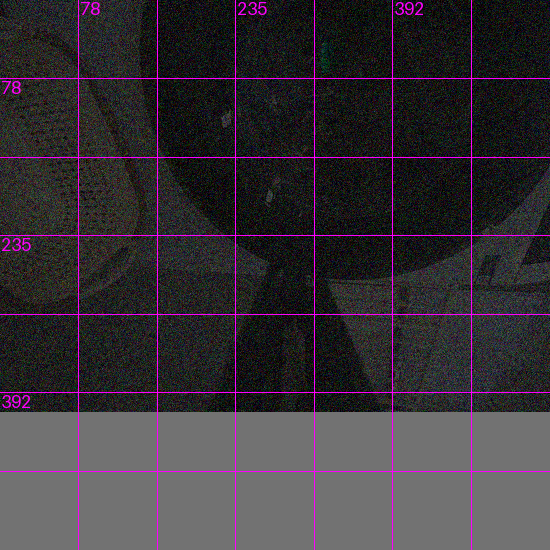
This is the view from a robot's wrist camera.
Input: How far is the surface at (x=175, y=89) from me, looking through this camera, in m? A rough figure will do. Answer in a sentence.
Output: From the viewpoint of this photo, the surface at (x=175, y=89) is 0.32 m away.
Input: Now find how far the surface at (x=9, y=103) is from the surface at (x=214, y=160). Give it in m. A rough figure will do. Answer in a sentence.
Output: Measured in 3D, the distance from the surface at (x=214, y=160) to the surface at (x=9, y=103) is 0.29 m.
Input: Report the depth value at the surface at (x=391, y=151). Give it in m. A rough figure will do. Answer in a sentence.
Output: The surface at (x=391, y=151) lies at roughly 0.34 m from the camera.
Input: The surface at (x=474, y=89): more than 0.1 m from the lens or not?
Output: yes
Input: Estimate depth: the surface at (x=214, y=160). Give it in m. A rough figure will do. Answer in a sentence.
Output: The depth of the surface at (x=214, y=160) is 0.36 m.
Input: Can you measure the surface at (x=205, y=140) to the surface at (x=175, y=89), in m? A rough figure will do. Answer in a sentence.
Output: distance from the surface at (x=205, y=140) to the surface at (x=175, y=89) is roughly 0.06 m
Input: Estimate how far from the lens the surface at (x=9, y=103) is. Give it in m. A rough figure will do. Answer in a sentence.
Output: Seen from the camera, the surface at (x=9, y=103) lies at a depth of 0.38 m.
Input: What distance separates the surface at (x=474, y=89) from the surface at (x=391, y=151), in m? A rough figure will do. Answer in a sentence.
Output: The actual distance between the surface at (x=474, y=89) and the surface at (x=391, y=151) is close to 0.11 m.
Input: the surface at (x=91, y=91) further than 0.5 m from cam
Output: no
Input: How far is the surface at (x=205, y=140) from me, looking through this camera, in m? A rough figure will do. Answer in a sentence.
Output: The z-distance from the camera to the surface at (x=205, y=140) is 0.35 m.
